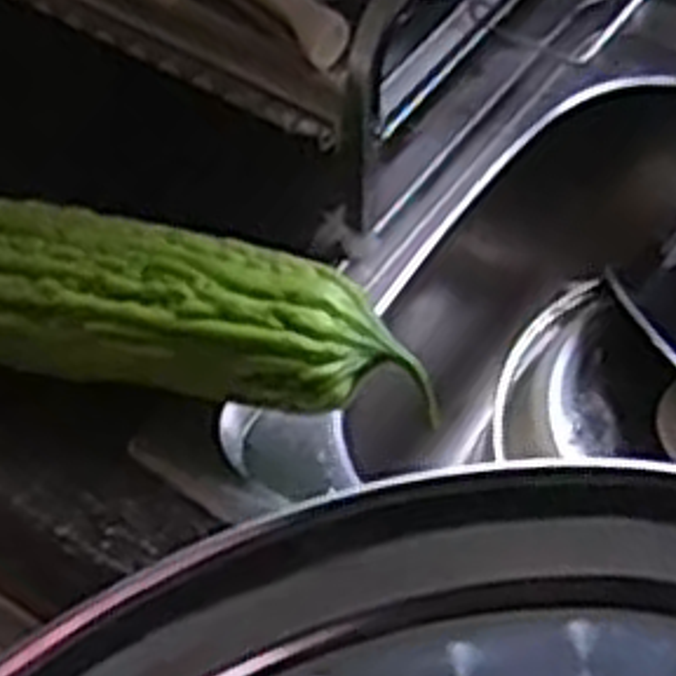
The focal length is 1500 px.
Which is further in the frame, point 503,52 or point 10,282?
point 503,52

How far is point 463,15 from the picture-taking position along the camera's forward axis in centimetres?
76.9

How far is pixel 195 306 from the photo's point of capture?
60.8 cm

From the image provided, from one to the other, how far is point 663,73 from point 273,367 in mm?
344

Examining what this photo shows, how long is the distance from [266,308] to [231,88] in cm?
16.3

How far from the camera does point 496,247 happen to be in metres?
0.842

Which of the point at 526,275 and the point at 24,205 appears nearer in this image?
the point at 24,205

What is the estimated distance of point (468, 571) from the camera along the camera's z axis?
42.7 cm

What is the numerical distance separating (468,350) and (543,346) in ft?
0.240

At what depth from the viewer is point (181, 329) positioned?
608 millimetres

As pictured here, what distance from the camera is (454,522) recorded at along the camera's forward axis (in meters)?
0.418

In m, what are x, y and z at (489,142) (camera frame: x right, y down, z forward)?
(0.080, -0.103, 0.783)

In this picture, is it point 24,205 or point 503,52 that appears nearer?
point 24,205

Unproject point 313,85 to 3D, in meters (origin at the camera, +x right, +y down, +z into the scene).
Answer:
(-0.011, -0.118, 0.700)

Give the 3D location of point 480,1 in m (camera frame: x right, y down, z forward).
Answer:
(0.074, -0.176, 0.771)

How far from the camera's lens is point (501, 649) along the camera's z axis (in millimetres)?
434

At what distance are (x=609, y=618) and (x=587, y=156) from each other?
44.7cm

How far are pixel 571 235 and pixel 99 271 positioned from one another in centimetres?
33.4

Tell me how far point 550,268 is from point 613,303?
0.344 ft

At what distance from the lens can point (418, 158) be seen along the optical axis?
2.467ft

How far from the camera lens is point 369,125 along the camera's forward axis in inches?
25.86
